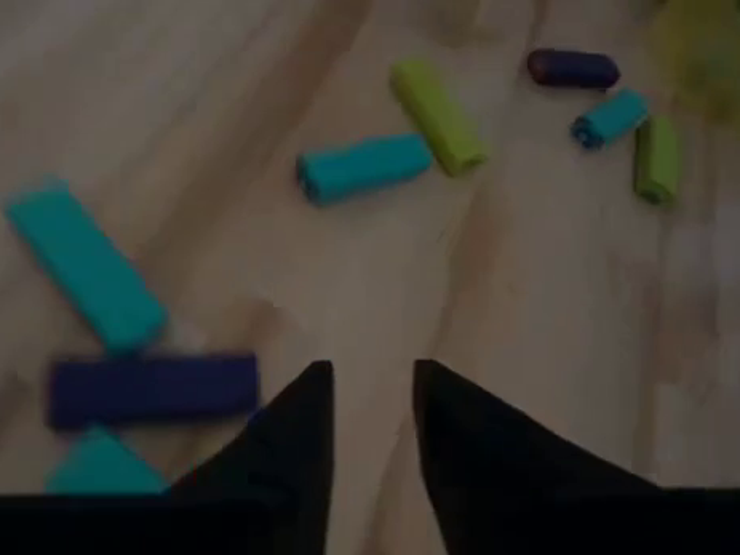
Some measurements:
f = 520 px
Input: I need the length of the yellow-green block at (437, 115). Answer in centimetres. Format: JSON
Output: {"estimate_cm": 8.0}
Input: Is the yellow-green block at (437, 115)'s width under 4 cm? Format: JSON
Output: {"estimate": true}
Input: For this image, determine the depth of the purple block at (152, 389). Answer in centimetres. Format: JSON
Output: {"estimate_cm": 18.8}
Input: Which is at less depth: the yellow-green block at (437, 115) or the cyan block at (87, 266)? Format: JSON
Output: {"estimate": "cyan block"}
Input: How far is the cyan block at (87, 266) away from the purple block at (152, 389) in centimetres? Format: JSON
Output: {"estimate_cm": 5.5}
